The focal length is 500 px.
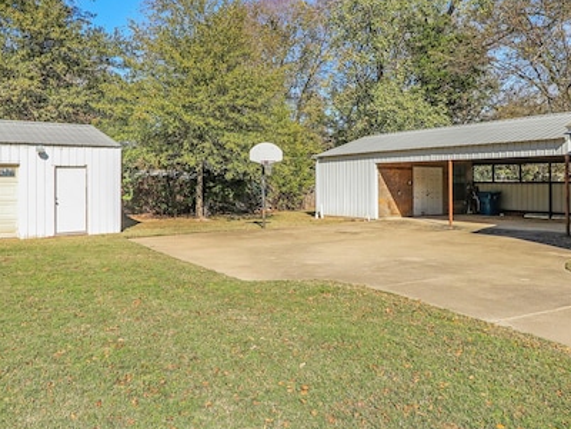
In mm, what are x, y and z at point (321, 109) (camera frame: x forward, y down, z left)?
(25078, -5354, -1852)

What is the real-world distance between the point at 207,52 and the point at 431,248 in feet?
30.9

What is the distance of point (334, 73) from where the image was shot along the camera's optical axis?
24.3 meters

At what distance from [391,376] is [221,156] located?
1294cm

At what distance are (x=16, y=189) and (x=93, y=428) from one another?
11.2m

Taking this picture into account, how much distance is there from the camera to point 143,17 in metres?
24.1

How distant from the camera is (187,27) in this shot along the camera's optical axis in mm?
15861

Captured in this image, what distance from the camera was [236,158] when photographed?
51.5 feet

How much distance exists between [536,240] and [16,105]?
18.6m

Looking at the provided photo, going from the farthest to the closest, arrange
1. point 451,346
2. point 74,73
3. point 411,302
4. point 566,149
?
point 74,73
point 566,149
point 411,302
point 451,346

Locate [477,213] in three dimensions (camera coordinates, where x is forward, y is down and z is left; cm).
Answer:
(1985, -6, -761)

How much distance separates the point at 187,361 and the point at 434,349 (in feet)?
6.38

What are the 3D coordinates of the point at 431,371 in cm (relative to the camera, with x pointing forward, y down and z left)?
(364, 111, -104)

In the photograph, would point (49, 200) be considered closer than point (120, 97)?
Yes

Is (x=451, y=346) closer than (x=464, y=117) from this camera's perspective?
Yes

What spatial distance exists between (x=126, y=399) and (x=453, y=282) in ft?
16.1

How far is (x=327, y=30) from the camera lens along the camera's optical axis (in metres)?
25.6

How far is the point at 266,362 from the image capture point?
3836mm

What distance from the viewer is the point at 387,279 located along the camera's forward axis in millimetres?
7106

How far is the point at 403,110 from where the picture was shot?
2154 cm

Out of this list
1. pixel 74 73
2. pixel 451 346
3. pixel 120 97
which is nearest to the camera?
pixel 451 346

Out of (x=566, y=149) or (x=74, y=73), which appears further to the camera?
(x=74, y=73)

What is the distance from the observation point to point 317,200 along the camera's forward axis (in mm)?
19116
